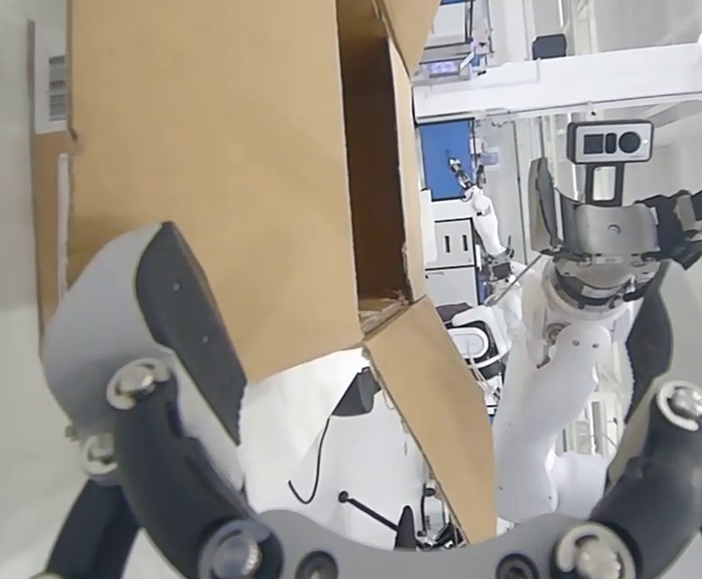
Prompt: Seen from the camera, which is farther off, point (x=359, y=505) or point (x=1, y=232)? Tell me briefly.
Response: Checking point (x=359, y=505) against point (x=1, y=232), the farther from the camera turns out to be point (x=359, y=505).

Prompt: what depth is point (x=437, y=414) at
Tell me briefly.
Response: The estimated depth of point (x=437, y=414) from the camera is 0.276m.

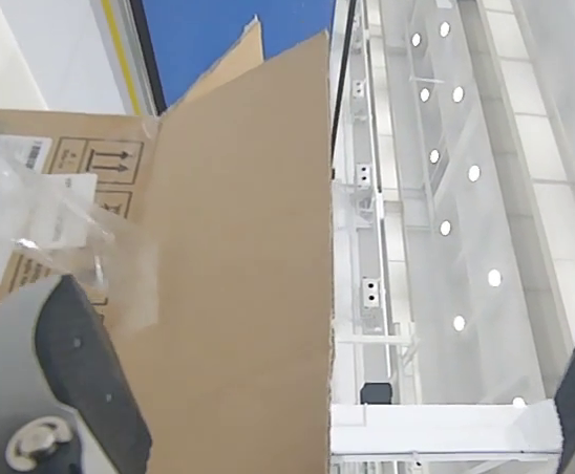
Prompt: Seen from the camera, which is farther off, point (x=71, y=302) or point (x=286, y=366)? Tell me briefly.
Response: Checking point (x=71, y=302) against point (x=286, y=366), the farther from the camera turns out to be point (x=286, y=366).

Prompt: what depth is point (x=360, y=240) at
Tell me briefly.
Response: The estimated depth of point (x=360, y=240) from the camera is 7.039m.

